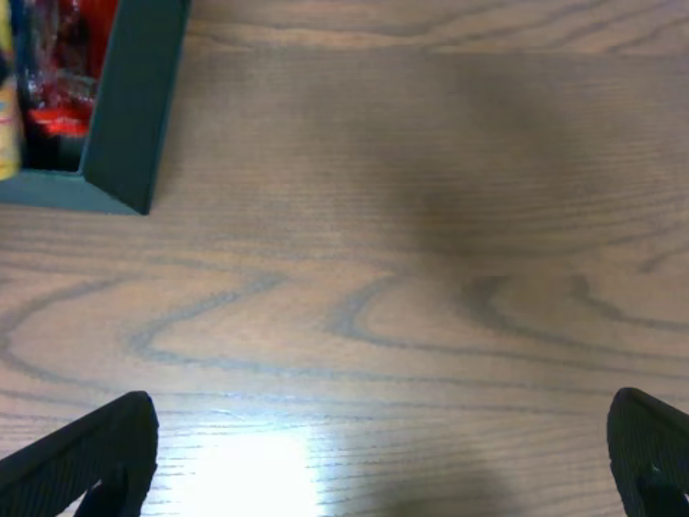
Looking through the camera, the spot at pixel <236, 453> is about 31.0 cm away.
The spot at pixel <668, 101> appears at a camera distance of 34.8 cm.
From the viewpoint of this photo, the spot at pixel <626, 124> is 34.6 cm away.
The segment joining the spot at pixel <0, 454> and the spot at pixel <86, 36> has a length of 28.2 cm.
